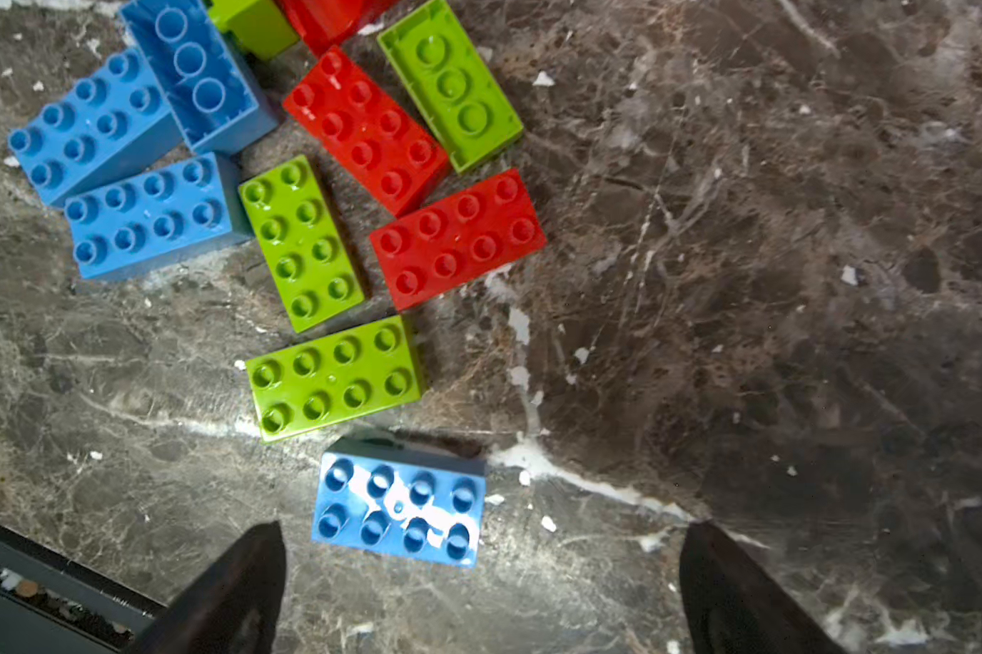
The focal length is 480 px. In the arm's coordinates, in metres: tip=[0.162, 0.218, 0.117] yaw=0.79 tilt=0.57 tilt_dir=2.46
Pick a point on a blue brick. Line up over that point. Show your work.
Blue brick: pixel (106, 130)
Going straight down, the gripper lands at: (490, 430)
Gap right in the picture ≈ -0.153 m
Gap up in the picture ≈ 0.116 m
Picture right, in the arm's axes = (cos(yaw), sin(yaw)) = (cos(0.79), sin(0.79)) = (0.704, 0.710)
Picture up, in the arm's axes = (-sin(yaw), cos(yaw)) = (-0.710, 0.704)
Move = gap right × picture right + gap up × picture up = -0.153 × (0.704, 0.710) + 0.116 × (-0.710, 0.704) = (-0.190, -0.027) m
New position = tip + move = (0.162, 0.218) + (-0.190, -0.027) = (-0.028, 0.191) m
Length of the move = √((-0.190)² + (-0.027)²) = 0.192 m
Lined up already (within 0.02 m)? 0.192 ≥ 0.02, so no
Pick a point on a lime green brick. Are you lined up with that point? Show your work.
Lime green brick: pixel (349, 374)
Going straight down, the gripper lands at: (490, 430)
Gap right in the picture ≈ -0.053 m
Gap up in the picture ≈ 0.024 m
Picture right, in the arm's axes = (cos(yaw), sin(yaw)) = (cos(0.79), sin(0.79)) = (0.704, 0.710)
Picture up, in the arm's axes = (-sin(yaw), cos(yaw)) = (-0.710, 0.704)
Move = gap right × picture right + gap up × picture up = -0.053 × (0.704, 0.710) + 0.024 × (-0.710, 0.704) = (-0.054, -0.021) m
New position = tip + move = (0.162, 0.218) + (-0.054, -0.021) = (0.108, 0.197) m
Length of the move = √((-0.054)² + (-0.021)²) = 0.058 m
Lined up (within 0.02 m)? 0.058 ≥ 0.02, so no
